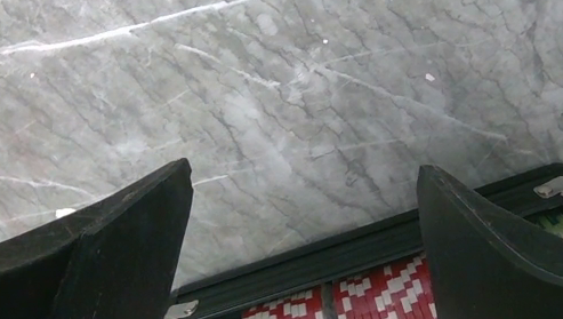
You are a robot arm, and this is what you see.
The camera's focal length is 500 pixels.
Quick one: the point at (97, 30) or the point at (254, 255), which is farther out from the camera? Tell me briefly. the point at (254, 255)
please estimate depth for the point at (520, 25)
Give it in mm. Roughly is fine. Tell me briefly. 199 millimetres or so.
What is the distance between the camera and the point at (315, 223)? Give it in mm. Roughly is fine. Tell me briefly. That's 242 millimetres.
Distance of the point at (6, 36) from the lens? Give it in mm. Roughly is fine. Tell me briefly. About 216 millimetres from the camera.
